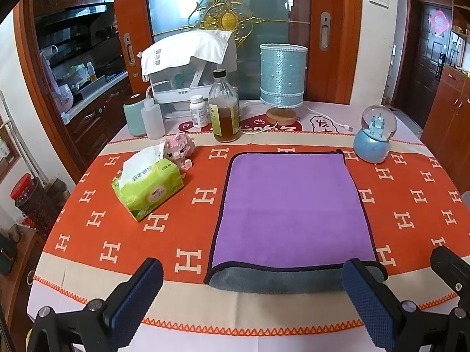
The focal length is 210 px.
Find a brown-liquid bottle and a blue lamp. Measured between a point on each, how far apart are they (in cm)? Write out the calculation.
Brown-liquid bottle: pixel (223, 100), depth: about 48.1 cm
Blue lamp: pixel (283, 62), depth: about 48.0 cm
Gap in the image plane: about 19.5 cm
Depth gap = 48.1 - 48.0 = 0.1 cm
Total distance = sqrt(gap in the image plane^2 + depth gap^2) = sqrt(19.5^2 + 0.1^2) = 19.5 cm
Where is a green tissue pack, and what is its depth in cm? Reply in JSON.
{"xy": [146, 184], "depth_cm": 38.2}
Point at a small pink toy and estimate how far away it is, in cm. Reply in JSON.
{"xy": [179, 146], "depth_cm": 46.4}
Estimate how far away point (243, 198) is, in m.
0.423
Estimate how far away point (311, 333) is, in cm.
25.5
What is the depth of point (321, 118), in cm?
66.2
